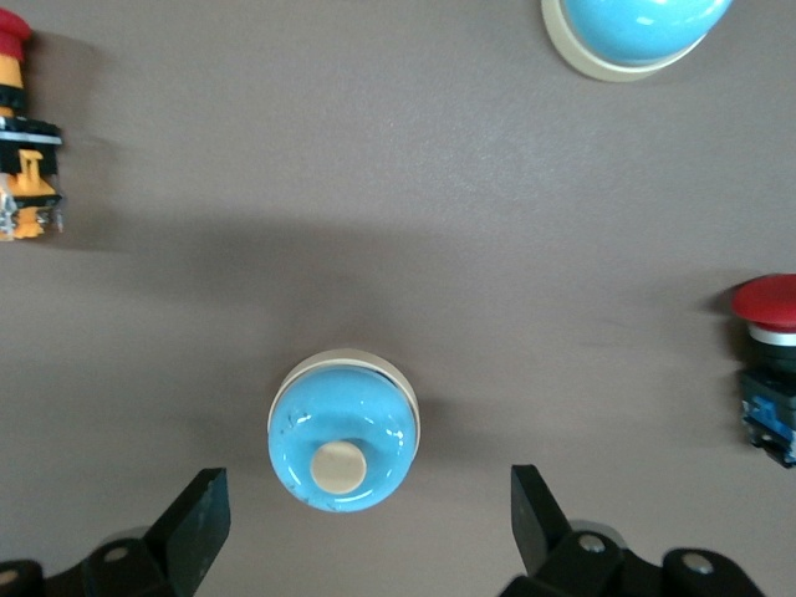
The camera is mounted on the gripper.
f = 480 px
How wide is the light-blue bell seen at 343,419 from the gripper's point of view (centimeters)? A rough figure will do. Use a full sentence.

A gripper closing on the light-blue bell seen at 343,419 needs an opening of about 6 cm.

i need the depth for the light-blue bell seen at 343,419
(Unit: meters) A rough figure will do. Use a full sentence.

The light-blue bell seen at 343,419 lies at roughly 0.17 m from the camera.

